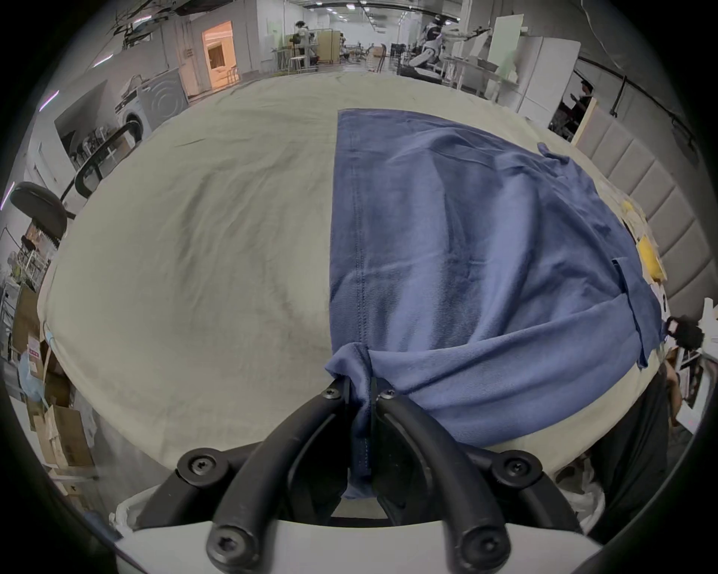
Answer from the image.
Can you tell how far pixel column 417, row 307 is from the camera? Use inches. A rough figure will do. It's 5 in away.
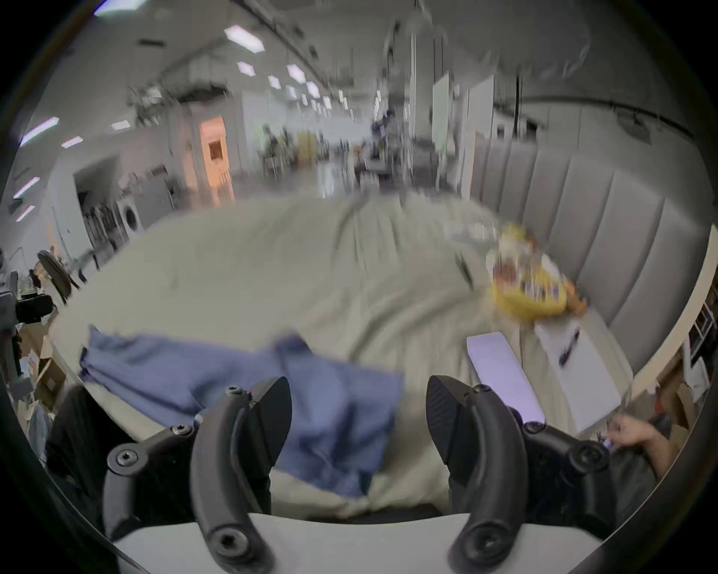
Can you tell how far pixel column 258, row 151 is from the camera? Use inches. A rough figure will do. It's 209 in away.
